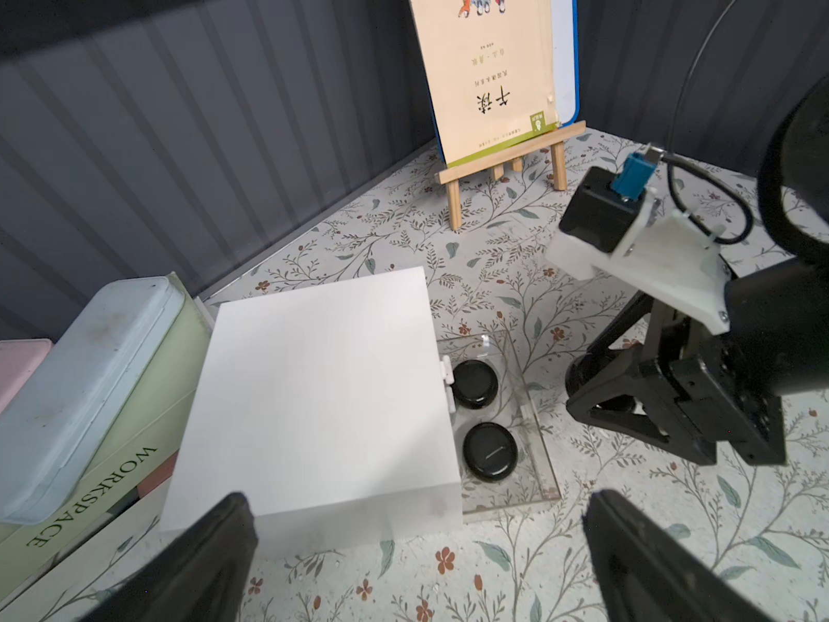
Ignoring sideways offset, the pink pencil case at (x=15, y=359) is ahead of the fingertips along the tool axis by 199mm.
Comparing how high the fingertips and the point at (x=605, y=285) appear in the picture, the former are lower.
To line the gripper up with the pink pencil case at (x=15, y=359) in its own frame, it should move 361mm left and 90mm down.
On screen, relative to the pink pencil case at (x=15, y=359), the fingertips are lower.
